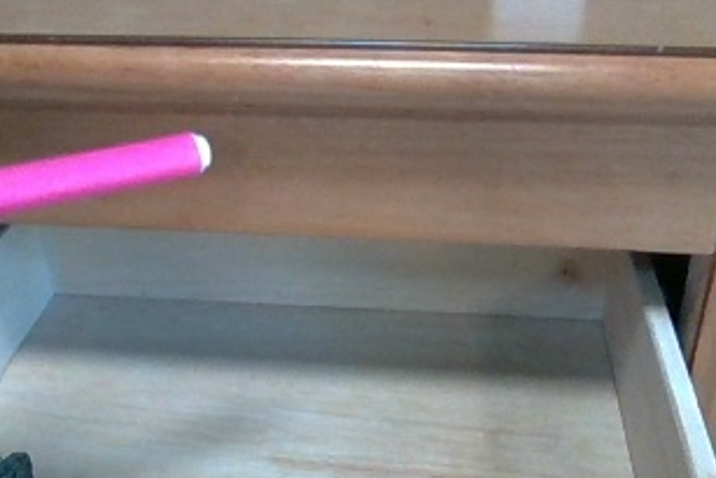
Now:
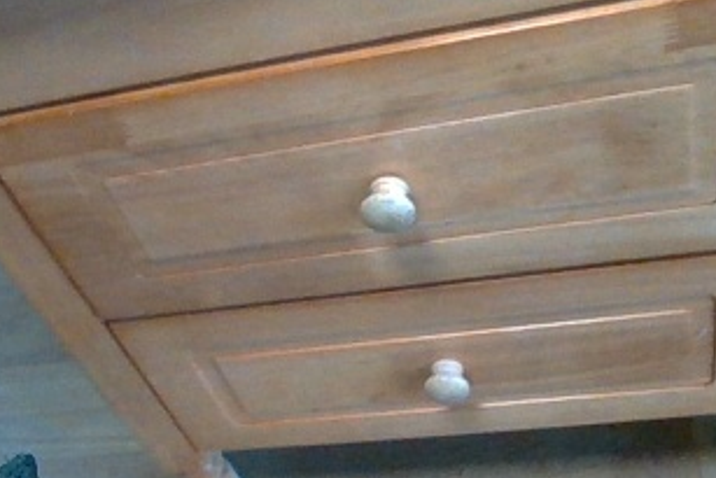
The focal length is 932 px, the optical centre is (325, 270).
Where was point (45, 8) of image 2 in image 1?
[18, 136]
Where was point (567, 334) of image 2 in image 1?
out of view
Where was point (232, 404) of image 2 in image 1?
out of view
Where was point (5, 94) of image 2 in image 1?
out of view
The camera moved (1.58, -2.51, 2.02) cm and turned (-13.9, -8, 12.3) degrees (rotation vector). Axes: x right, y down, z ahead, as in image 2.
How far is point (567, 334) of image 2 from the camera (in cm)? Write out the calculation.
Same point in image 1: out of view, so can't triangulate
Depth by eye ≈ 50.7 cm
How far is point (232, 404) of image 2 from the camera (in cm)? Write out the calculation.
Same point in image 1: out of view, so can't triangulate
Depth by eye ≈ 59.6 cm
